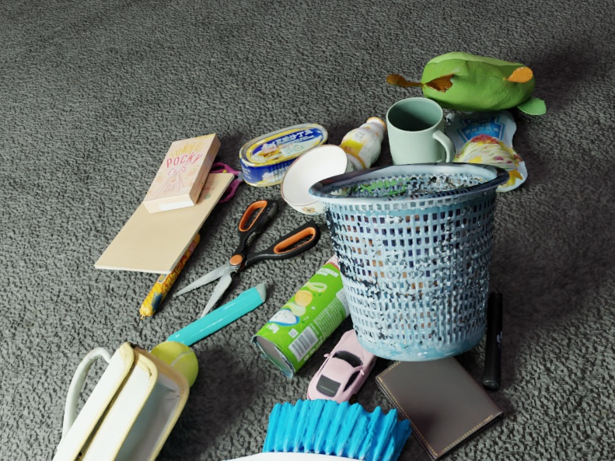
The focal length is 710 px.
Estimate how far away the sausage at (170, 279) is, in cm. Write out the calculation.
Edges: (196, 233), (142, 318)
True span parallel to the image plane ≈ 14.3 cm
Span in pixels = √((196 − 142)² + (318 − 233)²) = 101 px
Depth = focal length × true span ÷ span in pixels = 710 × 14.3 ÷ 101 = 100.5 cm
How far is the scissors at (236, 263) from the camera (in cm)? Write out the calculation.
Edges: (200, 313), (319, 237)
True span parallel to the image plane ≈ 20.5 cm
Span in pixels = √((319 − 200)² + (313 − 237)²) = 141 px
Depth = focal length × true span ÷ span in pixels = 710 × 20.5 ÷ 141 = 103.2 cm
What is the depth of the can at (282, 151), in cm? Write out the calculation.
Edges: (241, 166), (327, 138)
True span parallel to the image plane ≈ 14.4 cm
Span in pixels = √((327 − 241)² + (166 − 138)²) = 90 px
Depth = focal length × true span ÷ span in pixels = 710 × 14.4 ÷ 90 = 113.6 cm
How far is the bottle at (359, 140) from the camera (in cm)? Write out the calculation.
Edges: (368, 118), (368, 168)
True span parallel to the image plane ≈ 7.8 cm
Span in pixels = 168 − 118 = 50 px
Depth = focal length × true span ÷ span in pixels = 710 × 7.8 ÷ 50 = 110.8 cm
